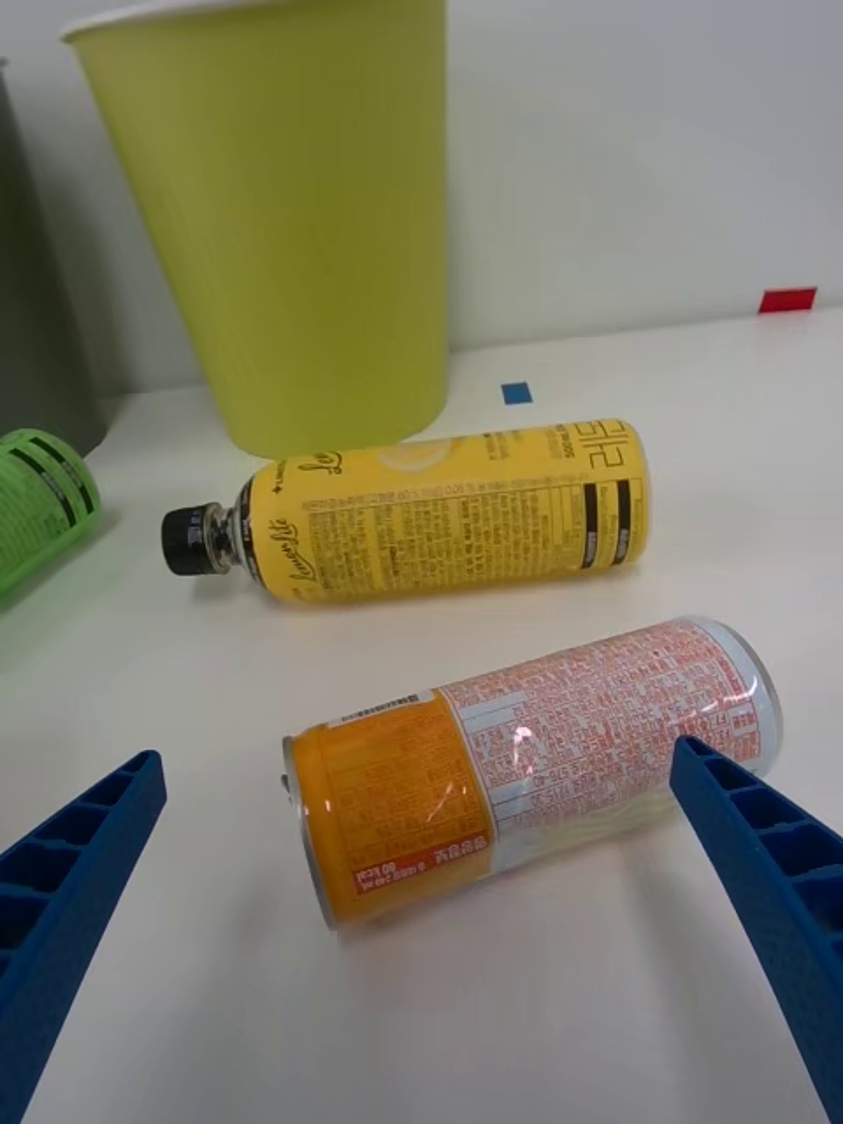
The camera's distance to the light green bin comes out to 13.6 in.
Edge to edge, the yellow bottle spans 2.8 in.
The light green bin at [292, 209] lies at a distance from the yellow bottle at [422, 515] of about 7.3 in.
